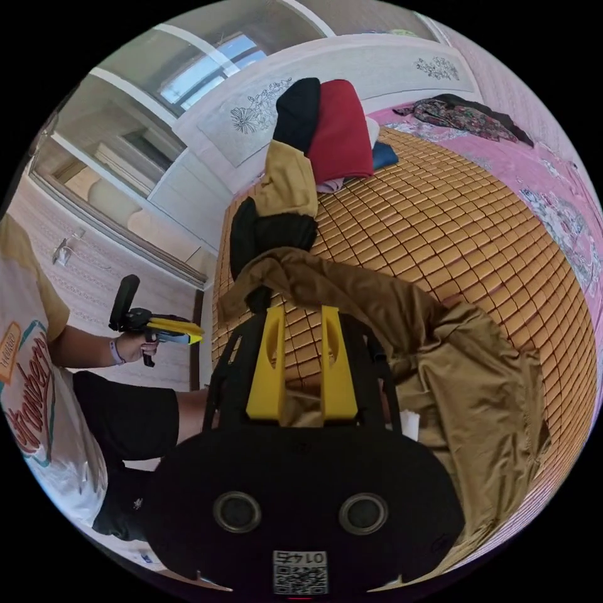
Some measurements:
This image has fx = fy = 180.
Q1. Which of point x=374, y=181 and point x=266, y=202 is at the greater distance from the camera? Return JSON.
A1. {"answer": "point x=266, y=202"}

Q2. Which sits closer to the camera, point x=364, y=155 or point x=434, y=339, in this frame? Return JSON.
A2. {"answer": "point x=434, y=339"}

Q3. Camera-to-point x=398, y=264 range? [meters] Return JSON.
A3. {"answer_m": 0.255}

Q4. Find the depth of point x=409, y=384. [meters] Return JSON.
A4. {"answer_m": 0.188}

Q5. Tell me the distance between the camera and point x=299, y=250. [meters] Return JSON.
A5. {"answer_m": 0.330}

Q6. Any idea how far point x=409, y=384 is from point x=364, y=155? [meters] Return JSON.
A6. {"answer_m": 0.449}

